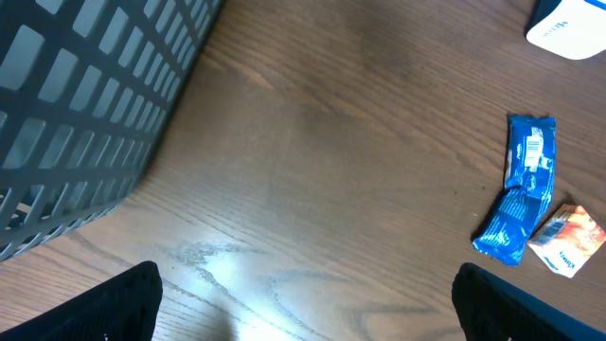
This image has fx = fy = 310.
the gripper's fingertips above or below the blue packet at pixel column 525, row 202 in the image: below
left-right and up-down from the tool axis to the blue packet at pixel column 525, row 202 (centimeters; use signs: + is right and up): (26.8, -12.5)
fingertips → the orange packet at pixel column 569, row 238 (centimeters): 41.8
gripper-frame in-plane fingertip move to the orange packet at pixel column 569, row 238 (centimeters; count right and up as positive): (31.7, -16.0)
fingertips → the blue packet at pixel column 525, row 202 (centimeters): 38.5
